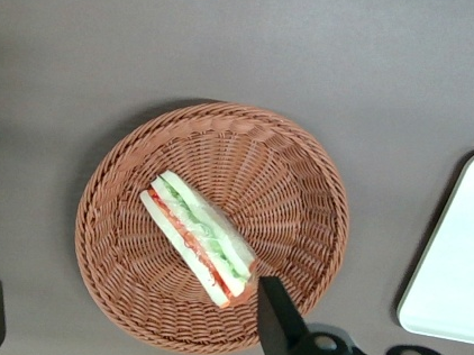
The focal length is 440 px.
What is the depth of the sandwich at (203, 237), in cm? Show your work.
True size ≈ 5.7 cm
Edges: (180, 254), (227, 220)
Size in pixels = sqrt((227 - 180)^2 + (254 - 220)^2) = 58 px
Depth = focal length * true size / size in pixels = 440 * 5.7 / 58 = 43.2 cm
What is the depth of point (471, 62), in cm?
49.3
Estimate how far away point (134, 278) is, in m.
0.51
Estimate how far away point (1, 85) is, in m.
0.45
